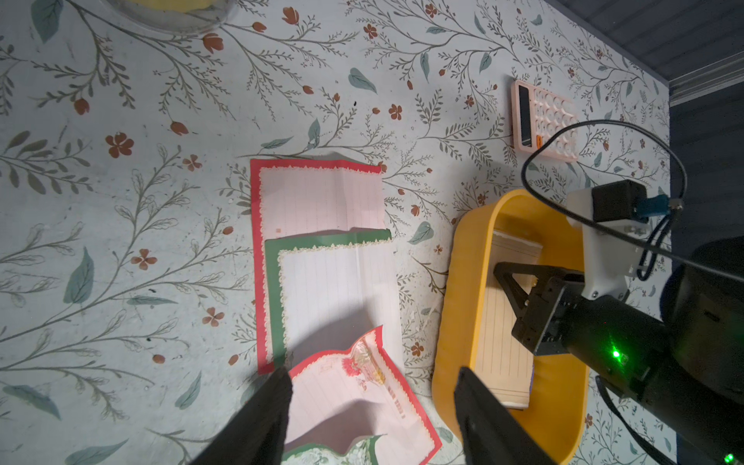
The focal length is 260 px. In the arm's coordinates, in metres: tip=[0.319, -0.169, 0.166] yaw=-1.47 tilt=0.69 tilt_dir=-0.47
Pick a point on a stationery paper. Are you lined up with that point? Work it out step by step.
Stationery paper: at (329, 275)
Going straight down, the gripper lands at: (303, 310)
Gap right in the image ≈ 0.022 m
Gap up in the image ≈ 0.028 m
Image right, in the arm's axes = (cos(yaw), sin(yaw)) = (cos(-1.47), sin(-1.47)) = (0.101, -0.995)
Image up, in the arm's axes = (-sin(yaw), cos(yaw)) = (0.995, 0.101)
Move = gap right × image right + gap up × image up = 0.022 × (0.101, -0.995) + 0.028 × (0.995, 0.101) = (0.030, -0.019) m
Goal = tip + move = (0.319, -0.169) + (0.030, -0.019) = (0.349, -0.188) m
Distance to move = √(0.030² + (-0.019)²) = 0.036 m
Lined up (within 0.02 m)? 0.036 ≥ 0.02, so no
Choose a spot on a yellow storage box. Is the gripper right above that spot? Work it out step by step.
Yellow storage box: at (520, 217)
Going straight down, the gripper lands at: (303, 310)
Gap right in the image ≈ 0.234 m
Gap up in the image ≈ 0.084 m
Image right, in the arm's axes = (cos(yaw), sin(yaw)) = (cos(-1.47), sin(-1.47)) = (0.101, -0.995)
Image up, in the arm's axes = (-sin(yaw), cos(yaw)) = (0.995, 0.101)
Move = gap right × image right + gap up × image up = 0.234 × (0.101, -0.995) + 0.084 × (0.995, 0.101) = (0.107, -0.224) m
Goal = tip + move = (0.319, -0.169) + (0.107, -0.224) = (0.426, -0.393) m
Distance to move = √(0.107² + (-0.224)²) = 0.248 m
Lined up (within 0.02 m)? 0.248 ≥ 0.02, so no
